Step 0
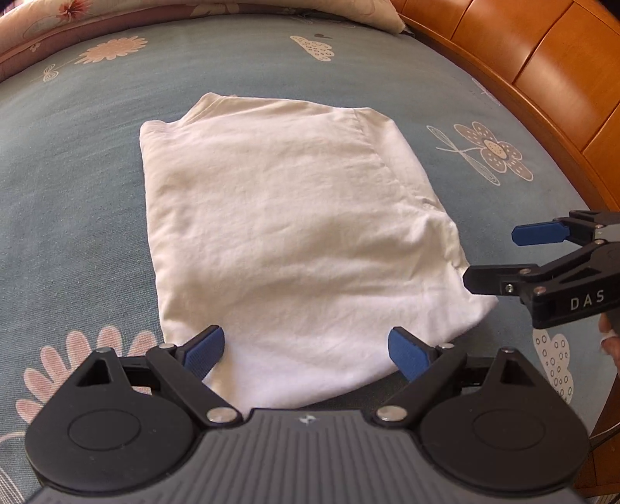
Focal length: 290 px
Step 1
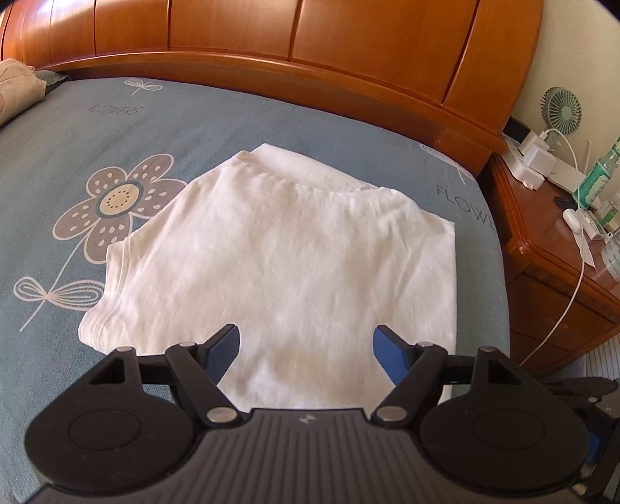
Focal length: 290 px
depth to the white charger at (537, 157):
0.364 m.
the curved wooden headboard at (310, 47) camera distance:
0.373 m.
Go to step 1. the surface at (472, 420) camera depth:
0.052 m.
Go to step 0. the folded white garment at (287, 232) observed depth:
0.182 m.
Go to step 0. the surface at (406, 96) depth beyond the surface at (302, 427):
0.332 m.
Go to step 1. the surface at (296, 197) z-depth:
0.261 m.
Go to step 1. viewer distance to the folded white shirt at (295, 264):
0.223 m.
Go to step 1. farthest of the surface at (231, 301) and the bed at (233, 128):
The bed at (233, 128).
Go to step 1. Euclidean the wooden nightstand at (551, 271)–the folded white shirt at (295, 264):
0.367 m.
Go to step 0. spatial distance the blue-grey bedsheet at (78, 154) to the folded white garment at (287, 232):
0.237 m.
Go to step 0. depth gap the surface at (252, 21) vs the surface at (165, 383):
0.416 m.
